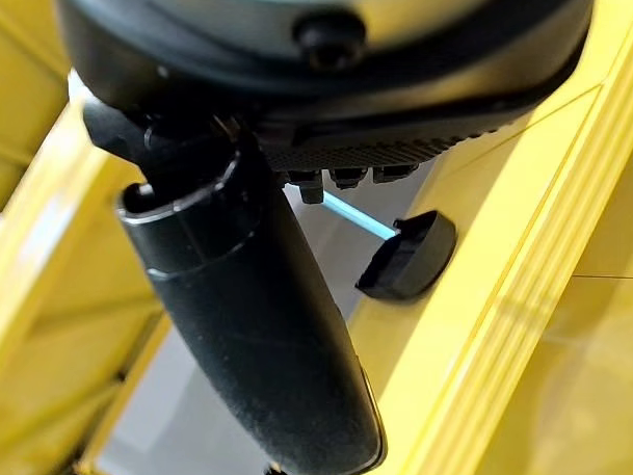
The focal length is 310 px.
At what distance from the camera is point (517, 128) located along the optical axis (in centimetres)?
43.2

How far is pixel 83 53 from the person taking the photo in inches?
1.83

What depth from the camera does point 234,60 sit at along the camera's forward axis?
46 millimetres

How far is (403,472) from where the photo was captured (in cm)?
25.6

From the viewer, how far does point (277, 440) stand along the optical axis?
71 millimetres

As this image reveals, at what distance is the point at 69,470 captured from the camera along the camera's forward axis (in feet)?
2.034

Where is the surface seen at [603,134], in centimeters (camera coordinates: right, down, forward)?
(25.6, -9.2, 28.7)

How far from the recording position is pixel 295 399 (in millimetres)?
66

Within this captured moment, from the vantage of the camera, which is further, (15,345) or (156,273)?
(15,345)

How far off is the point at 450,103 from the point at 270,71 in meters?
0.030

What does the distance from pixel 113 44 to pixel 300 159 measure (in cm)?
3.9

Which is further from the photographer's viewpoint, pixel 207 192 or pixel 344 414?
pixel 344 414

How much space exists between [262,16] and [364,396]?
80 millimetres

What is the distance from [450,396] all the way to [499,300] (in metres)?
0.092

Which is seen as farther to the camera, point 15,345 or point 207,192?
point 15,345

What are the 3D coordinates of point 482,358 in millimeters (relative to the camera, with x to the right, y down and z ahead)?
(140, 101, 264)

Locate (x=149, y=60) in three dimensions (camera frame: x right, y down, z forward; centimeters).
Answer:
(-2.3, -2.5, 4.4)

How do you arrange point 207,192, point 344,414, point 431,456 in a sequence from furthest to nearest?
point 431,456
point 344,414
point 207,192

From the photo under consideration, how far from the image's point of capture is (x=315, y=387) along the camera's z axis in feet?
0.218

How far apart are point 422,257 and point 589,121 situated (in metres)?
0.209

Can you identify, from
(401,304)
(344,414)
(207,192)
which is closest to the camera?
(207,192)

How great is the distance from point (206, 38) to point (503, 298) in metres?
0.298

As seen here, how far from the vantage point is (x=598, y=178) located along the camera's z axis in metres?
0.283
